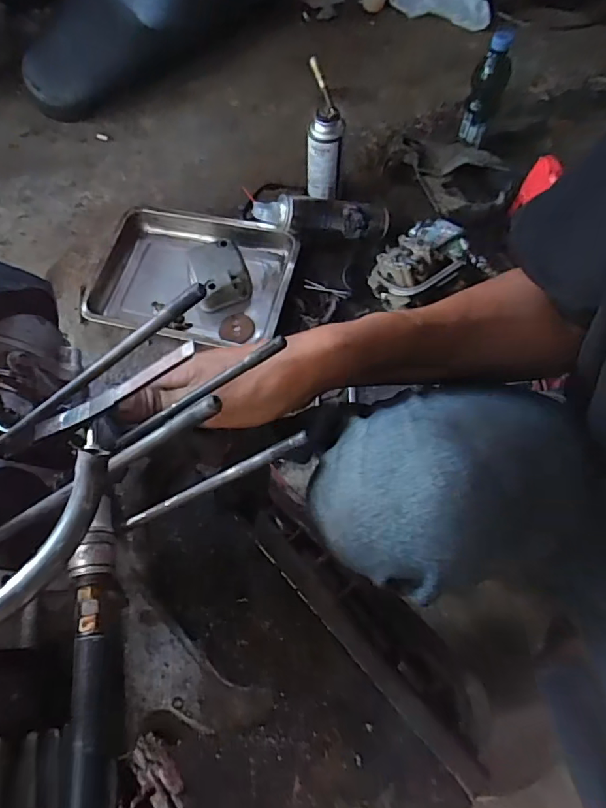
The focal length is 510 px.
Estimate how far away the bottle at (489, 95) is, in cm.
94.8
